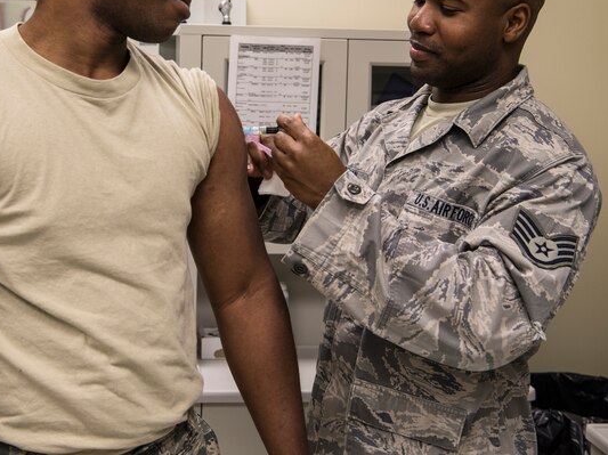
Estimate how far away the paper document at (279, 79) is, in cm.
229.5
